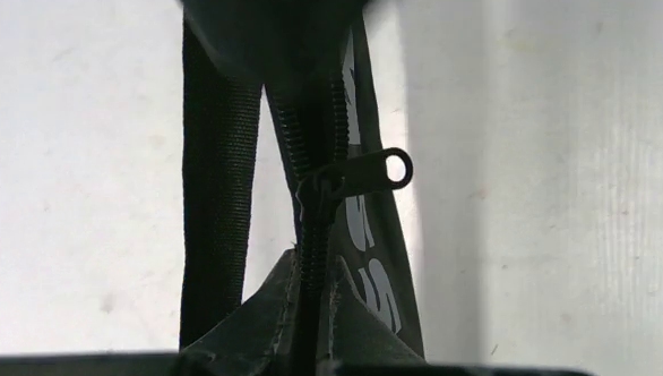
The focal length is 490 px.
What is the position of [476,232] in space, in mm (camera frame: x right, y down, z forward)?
(98, 30, 329)

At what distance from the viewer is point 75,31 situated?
39.5cm

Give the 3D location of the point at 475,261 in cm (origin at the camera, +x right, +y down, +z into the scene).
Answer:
(9.8, 5.0, 33.2)

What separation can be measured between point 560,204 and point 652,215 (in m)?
0.053

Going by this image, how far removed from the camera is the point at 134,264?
41.4cm

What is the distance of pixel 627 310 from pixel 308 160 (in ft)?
0.955

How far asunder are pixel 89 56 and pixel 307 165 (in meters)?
0.355

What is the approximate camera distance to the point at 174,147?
38.5 cm

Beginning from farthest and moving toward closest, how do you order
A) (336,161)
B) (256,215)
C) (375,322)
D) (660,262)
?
1. (256,215)
2. (660,262)
3. (336,161)
4. (375,322)

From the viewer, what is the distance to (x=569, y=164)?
30.6 cm

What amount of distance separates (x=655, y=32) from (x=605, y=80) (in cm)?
3.6

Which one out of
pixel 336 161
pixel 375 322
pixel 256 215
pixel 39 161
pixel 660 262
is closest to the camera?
pixel 375 322

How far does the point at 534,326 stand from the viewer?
32.6 centimetres

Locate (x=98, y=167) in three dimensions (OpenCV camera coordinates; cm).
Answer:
(-19.4, -1.7, 40.9)

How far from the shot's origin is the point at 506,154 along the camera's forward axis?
0.316 meters

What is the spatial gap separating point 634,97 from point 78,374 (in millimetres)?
331

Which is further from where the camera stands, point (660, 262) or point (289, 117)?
point (660, 262)

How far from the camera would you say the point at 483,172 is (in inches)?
12.66

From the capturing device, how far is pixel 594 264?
310 mm

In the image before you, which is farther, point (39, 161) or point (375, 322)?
point (39, 161)

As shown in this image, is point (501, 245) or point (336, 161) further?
point (501, 245)

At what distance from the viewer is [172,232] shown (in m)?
0.398

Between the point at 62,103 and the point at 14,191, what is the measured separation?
0.102m
